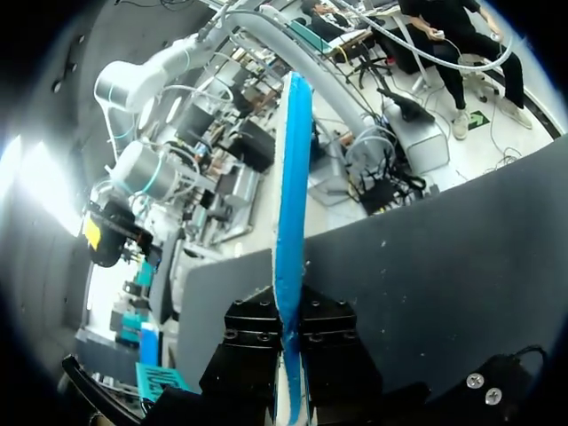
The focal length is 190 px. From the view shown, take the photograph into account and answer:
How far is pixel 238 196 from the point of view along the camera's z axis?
74.20 inches

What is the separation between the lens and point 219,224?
2417mm

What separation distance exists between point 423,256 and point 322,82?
764mm

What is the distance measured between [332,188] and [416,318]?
0.899 metres

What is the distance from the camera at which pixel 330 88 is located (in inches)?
25.10

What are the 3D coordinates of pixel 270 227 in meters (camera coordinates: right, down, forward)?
(-0.165, 0.081, 1.662)

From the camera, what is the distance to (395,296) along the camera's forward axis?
5.76 inches

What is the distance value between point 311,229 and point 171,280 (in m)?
1.020

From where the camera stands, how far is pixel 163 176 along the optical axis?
0.378 meters

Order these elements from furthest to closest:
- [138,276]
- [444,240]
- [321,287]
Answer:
1. [138,276]
2. [321,287]
3. [444,240]

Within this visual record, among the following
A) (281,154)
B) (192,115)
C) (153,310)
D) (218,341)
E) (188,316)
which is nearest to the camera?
(281,154)

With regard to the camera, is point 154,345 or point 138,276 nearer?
point 154,345

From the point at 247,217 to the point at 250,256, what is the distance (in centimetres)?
159.1

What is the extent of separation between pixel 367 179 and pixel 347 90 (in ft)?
1.572

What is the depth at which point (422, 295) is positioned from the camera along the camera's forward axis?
127 millimetres

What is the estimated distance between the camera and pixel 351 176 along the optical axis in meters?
0.950

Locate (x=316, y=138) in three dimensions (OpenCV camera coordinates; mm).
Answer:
(154, -452, 983)

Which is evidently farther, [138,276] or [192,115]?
[138,276]

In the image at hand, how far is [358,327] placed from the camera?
0.157 m

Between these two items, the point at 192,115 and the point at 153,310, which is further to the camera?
the point at 192,115

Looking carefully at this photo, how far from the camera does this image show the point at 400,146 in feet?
2.520

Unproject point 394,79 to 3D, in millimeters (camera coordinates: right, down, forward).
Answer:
(1069, -1409, 1284)
